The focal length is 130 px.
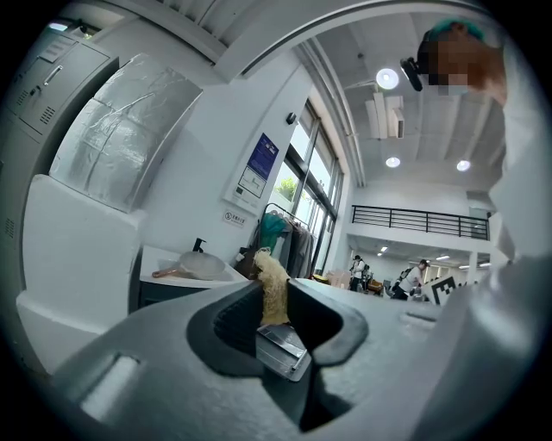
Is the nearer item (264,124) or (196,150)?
(196,150)

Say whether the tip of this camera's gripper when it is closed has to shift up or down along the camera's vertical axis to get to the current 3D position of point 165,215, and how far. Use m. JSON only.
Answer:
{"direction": "up", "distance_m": 0.063}

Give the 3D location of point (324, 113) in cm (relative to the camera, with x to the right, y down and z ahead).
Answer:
(128.3, -278.9, 281.6)

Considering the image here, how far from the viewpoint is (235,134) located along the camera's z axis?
3.566ft

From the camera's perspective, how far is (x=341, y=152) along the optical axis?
391.5 centimetres

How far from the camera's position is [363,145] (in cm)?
402.7

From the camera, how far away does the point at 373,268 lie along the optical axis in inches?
197.08

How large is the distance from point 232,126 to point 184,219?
942mm

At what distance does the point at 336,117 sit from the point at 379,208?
3922mm

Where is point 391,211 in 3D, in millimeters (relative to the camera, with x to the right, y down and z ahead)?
(4638, -230, 4277)

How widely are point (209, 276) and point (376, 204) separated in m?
6.18

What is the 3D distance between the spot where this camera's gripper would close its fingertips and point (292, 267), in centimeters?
157.1

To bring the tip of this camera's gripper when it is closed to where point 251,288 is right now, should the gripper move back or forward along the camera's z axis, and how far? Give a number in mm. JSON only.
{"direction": "back", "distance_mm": 23}

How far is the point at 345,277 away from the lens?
3264 mm

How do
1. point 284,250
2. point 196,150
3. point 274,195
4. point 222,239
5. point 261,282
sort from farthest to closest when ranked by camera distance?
point 274,195 → point 284,250 → point 222,239 → point 196,150 → point 261,282

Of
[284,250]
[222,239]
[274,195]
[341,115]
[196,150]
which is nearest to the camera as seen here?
[196,150]

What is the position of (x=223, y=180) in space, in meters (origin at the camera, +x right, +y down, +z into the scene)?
(-0.469, -0.326, 1.084)

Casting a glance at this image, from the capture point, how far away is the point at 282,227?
143.2 cm

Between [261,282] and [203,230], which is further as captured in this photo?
[203,230]

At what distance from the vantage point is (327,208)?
146.75 inches

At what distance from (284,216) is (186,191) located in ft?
3.52

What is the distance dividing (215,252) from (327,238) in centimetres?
374.0

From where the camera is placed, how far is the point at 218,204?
1.08 m

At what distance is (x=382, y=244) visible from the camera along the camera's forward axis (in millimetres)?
4681

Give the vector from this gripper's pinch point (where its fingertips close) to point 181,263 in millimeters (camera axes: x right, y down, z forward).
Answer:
(-560, 220, 523)

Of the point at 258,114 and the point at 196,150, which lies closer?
the point at 196,150

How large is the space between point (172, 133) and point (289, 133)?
156.5 centimetres
